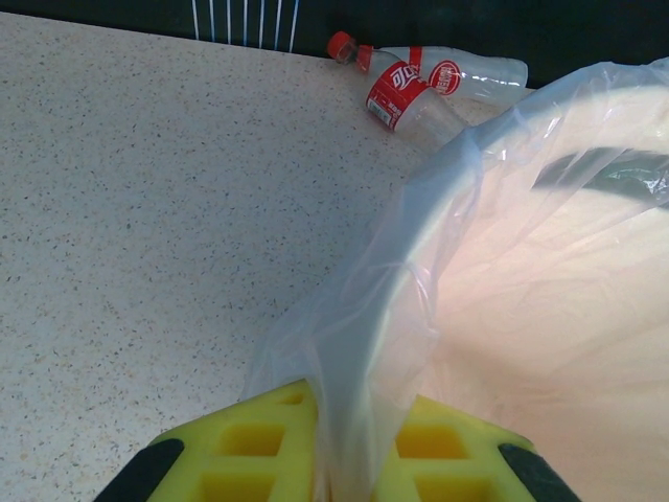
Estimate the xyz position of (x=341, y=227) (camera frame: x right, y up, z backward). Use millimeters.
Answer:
(7, 24, -421)

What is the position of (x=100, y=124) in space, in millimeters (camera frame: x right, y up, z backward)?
(-237, 127, -408)

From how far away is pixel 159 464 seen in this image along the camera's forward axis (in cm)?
5.8

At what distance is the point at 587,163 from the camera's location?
0.137m

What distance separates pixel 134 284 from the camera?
357 millimetres

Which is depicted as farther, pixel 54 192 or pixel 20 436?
pixel 54 192

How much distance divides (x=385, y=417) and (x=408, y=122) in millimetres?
424

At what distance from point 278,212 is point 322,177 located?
0.216 ft

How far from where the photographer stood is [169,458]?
5.9 centimetres

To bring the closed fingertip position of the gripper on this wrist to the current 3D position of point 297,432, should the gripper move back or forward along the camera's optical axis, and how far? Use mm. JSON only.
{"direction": "back", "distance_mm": 27}

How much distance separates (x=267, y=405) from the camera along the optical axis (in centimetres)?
7.5

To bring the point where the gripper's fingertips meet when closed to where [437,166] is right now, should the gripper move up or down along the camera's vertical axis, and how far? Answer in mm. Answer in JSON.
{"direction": "up", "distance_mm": 54}

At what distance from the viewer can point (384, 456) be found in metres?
0.060

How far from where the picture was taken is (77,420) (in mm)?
310

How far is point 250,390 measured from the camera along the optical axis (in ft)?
1.069

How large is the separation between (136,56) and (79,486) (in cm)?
41.9

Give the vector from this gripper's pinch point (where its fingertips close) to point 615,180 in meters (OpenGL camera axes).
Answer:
(0.104, 0.060, -0.058)

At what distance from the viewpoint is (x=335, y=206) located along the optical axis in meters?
0.429

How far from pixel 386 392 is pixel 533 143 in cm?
7.9

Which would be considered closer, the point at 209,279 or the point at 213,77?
the point at 209,279

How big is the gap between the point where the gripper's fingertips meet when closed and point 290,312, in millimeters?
277

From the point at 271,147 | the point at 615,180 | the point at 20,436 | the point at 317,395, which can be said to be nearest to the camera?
the point at 317,395

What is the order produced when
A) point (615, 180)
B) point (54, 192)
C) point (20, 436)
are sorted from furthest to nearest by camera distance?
1. point (54, 192)
2. point (20, 436)
3. point (615, 180)

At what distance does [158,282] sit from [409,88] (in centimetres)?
32.1

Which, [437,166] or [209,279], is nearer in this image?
[437,166]

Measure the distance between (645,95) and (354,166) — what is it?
34.7 cm

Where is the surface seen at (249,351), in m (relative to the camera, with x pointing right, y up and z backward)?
(-0.075, -0.089, -0.356)
